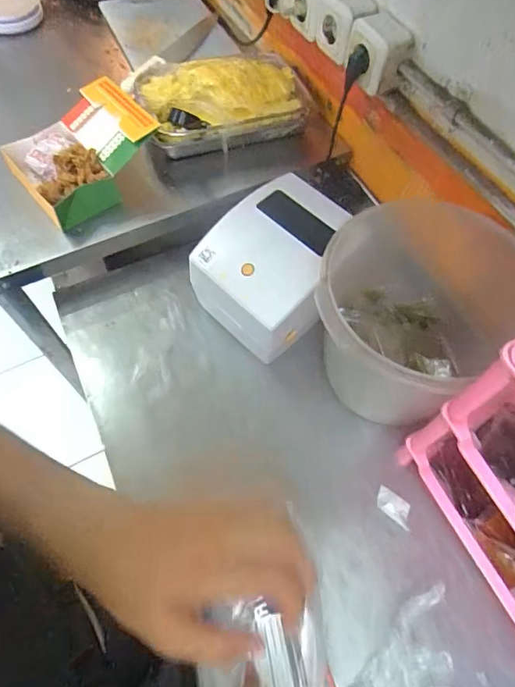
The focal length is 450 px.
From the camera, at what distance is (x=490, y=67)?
1.693 feet

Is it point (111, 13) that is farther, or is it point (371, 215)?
point (111, 13)

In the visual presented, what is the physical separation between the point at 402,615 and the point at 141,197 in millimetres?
695

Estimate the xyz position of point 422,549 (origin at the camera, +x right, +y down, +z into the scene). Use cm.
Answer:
(21.0, 26.0, 58.4)

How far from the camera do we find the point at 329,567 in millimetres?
608

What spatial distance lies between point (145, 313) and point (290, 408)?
11.06 inches

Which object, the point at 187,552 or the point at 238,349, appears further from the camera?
the point at 238,349

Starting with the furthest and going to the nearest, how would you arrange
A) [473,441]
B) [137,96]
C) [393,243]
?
1. [137,96]
2. [393,243]
3. [473,441]

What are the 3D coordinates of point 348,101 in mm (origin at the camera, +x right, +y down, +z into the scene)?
(148, -395, 710)

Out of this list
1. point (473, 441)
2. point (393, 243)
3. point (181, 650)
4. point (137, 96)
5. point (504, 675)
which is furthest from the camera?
point (137, 96)

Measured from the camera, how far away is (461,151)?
580 millimetres

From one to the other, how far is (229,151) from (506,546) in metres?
0.711

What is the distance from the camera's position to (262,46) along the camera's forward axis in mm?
826

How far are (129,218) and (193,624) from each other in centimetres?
60.3

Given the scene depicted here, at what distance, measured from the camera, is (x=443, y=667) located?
529 millimetres

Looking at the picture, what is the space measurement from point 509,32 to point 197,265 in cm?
45.7

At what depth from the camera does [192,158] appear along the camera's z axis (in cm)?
76.8

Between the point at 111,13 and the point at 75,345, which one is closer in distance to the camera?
the point at 75,345

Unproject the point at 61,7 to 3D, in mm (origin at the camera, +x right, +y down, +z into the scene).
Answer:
(-452, -774, 993)

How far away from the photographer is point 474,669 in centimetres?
53.7

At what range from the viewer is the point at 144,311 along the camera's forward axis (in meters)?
0.735

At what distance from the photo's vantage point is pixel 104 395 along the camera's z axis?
0.668 metres

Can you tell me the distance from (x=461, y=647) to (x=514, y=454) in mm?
247
